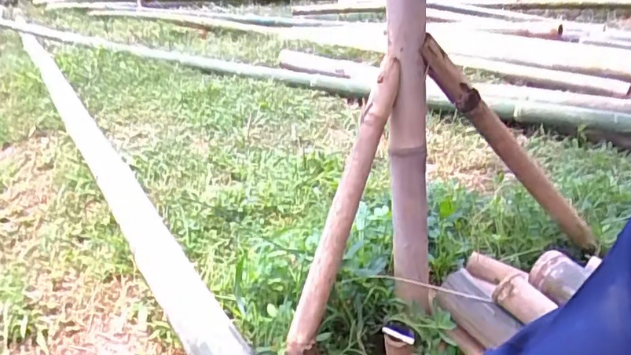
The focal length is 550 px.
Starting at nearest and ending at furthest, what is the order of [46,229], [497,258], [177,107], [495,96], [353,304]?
[353,304], [497,258], [46,229], [495,96], [177,107]

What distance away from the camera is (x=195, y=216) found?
46.87 inches

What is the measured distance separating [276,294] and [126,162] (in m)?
0.69

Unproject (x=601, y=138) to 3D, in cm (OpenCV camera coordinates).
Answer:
(74.2, -10.1, 137.8)

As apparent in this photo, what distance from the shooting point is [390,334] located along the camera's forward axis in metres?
0.87

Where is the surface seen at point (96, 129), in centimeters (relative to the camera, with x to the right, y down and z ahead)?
(-64.9, -14.3, 165.4)

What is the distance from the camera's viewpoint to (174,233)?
112.8 centimetres

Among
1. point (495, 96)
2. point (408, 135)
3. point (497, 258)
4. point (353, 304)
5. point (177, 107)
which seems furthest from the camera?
point (177, 107)

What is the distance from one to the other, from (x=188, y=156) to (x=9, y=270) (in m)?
0.54

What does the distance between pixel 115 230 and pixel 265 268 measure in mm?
393

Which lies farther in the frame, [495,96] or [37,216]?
[495,96]

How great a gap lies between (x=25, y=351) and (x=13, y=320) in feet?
0.23

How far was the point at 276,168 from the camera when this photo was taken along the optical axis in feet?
4.64

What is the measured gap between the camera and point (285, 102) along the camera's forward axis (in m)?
1.83

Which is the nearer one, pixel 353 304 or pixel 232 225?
pixel 353 304

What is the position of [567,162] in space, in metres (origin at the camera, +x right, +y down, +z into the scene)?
(0.645, -0.039, 1.364)

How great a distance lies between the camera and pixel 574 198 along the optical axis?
3.822 feet

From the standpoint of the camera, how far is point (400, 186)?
2.686 feet

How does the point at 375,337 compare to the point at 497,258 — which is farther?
the point at 497,258

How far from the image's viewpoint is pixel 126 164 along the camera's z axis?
4.659ft

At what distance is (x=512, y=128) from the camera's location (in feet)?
4.97

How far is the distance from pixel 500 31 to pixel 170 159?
1590 mm

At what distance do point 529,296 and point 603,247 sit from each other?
28.0 cm
